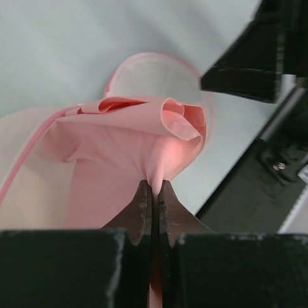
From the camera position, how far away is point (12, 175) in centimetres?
28.3

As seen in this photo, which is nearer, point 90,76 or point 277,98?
point 277,98

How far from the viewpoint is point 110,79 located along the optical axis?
12.90 inches

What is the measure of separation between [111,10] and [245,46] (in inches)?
8.86

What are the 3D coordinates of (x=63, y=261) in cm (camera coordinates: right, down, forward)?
(-1.2, 1.4, 3.2)

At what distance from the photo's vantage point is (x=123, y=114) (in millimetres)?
143

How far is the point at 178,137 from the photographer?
131 millimetres

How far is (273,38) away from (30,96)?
0.27 m

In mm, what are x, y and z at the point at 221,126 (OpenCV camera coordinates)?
(105, -42, 386)

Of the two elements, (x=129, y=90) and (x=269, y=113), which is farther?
(x=269, y=113)

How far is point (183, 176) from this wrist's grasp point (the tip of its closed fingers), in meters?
0.21

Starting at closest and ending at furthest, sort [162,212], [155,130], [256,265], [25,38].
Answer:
[256,265], [162,212], [155,130], [25,38]

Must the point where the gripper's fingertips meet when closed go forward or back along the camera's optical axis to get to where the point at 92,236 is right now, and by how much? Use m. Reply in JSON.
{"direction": "back", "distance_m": 0.115}

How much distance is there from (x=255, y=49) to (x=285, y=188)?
0.28 m

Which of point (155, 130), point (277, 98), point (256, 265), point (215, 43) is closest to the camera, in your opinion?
point (256, 265)

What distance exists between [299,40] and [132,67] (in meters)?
0.21

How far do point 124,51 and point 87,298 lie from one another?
36.1cm

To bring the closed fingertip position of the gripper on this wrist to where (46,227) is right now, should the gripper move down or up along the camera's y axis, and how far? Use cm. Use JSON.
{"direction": "down", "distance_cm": 6.5}

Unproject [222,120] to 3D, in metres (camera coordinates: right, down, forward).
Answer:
(0.106, -0.051, 0.387)

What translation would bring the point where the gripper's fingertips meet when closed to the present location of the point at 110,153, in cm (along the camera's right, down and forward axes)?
(-2.9, -1.9, 0.9)

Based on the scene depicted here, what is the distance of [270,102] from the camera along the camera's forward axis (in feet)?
0.68

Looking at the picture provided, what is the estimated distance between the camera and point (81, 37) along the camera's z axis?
1.095ft

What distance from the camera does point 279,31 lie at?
181 millimetres

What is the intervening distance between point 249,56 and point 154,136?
0.13 m

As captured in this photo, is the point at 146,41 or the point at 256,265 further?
the point at 146,41

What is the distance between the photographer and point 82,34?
335 mm

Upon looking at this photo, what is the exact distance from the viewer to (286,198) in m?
0.40
